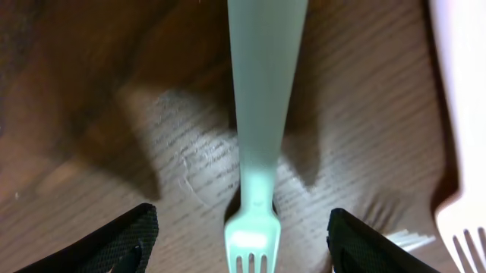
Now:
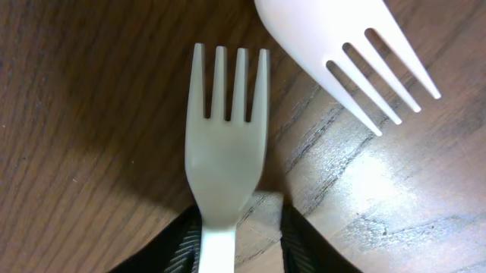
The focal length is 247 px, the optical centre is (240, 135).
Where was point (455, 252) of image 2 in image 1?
out of view
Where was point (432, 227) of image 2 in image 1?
out of view
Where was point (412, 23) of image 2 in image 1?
out of view
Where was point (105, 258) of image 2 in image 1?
out of view
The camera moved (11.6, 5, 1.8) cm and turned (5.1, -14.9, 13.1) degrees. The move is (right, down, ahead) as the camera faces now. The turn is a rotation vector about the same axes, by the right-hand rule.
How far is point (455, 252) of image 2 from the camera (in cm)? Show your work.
Same point in image 1: out of view, so can't triangulate
Estimated depth: about 9.7 cm
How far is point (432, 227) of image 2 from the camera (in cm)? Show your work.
Same point in image 1: out of view, so can't triangulate
Estimated depth: about 9.3 cm
